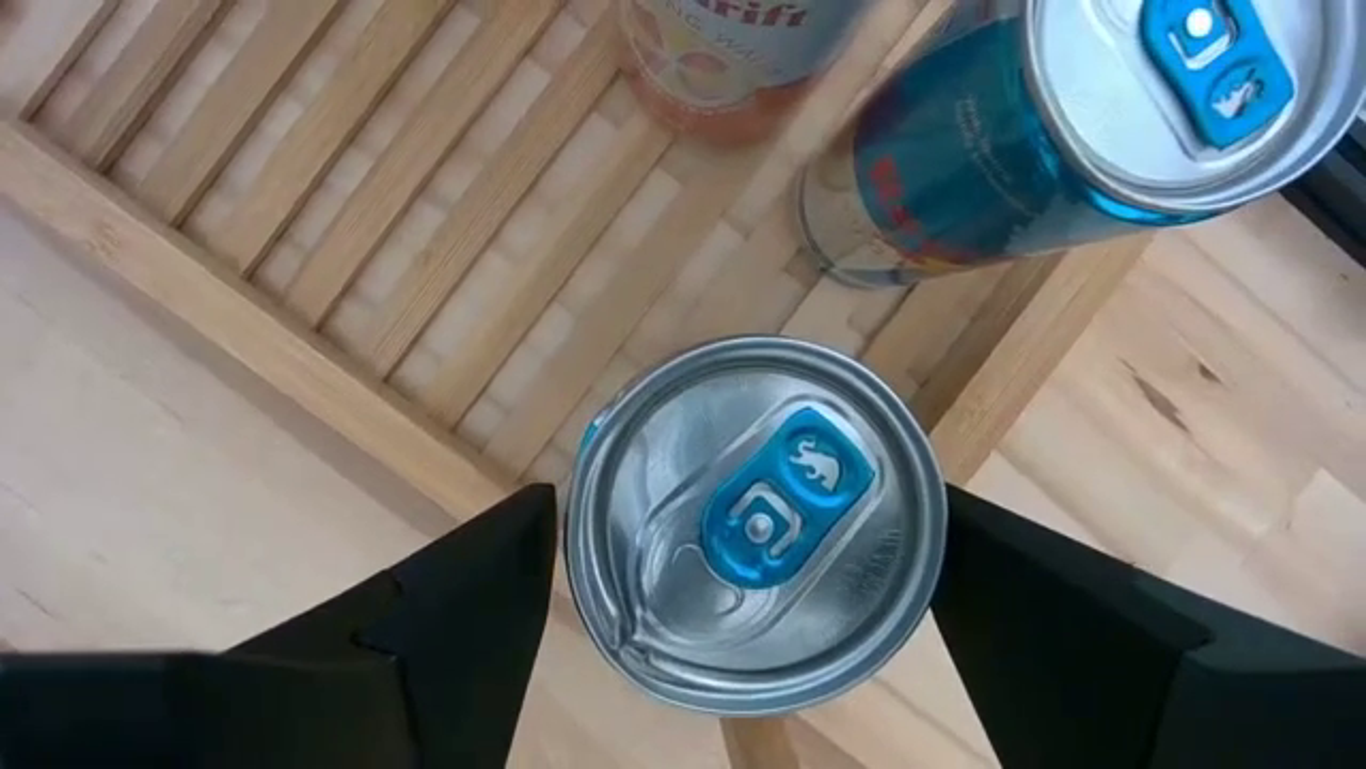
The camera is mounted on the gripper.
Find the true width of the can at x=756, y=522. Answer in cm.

5.1

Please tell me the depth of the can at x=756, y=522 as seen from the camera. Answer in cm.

9.1

